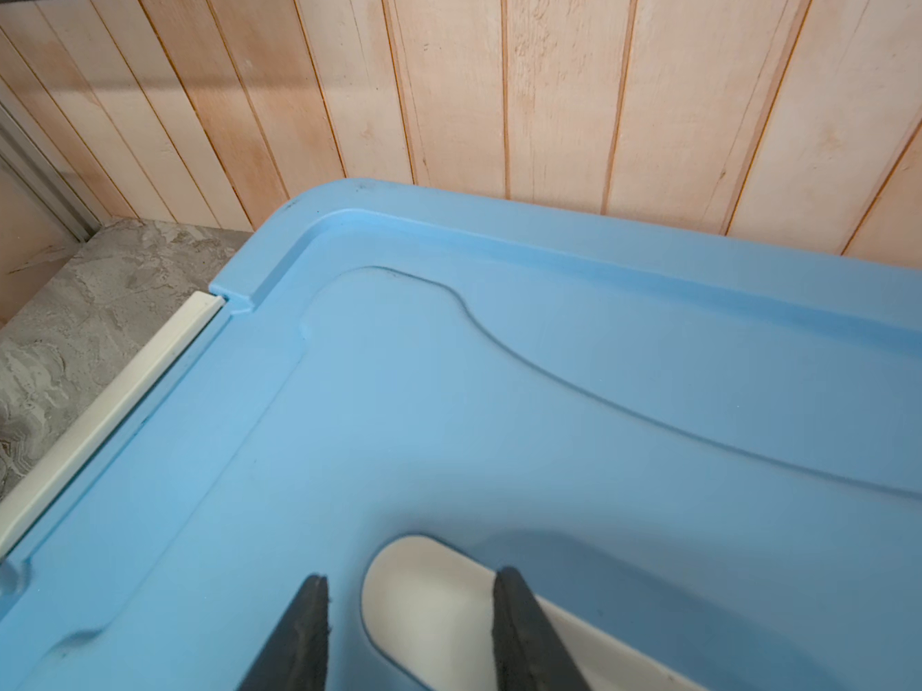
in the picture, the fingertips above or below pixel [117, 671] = Above
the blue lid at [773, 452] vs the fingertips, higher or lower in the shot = Higher
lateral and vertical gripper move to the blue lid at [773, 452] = Right: 3 inches, up: 1 inch
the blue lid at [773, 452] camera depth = 4 inches
